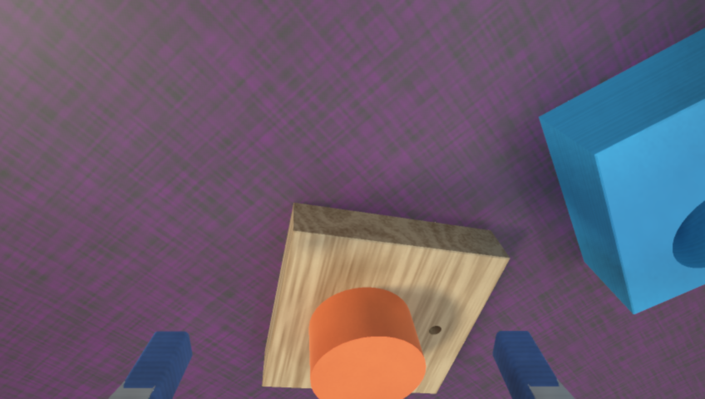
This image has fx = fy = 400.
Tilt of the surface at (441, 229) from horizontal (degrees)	90
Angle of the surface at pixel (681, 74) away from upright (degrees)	0
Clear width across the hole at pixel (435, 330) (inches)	0.2
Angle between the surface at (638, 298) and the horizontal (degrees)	0
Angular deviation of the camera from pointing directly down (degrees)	32
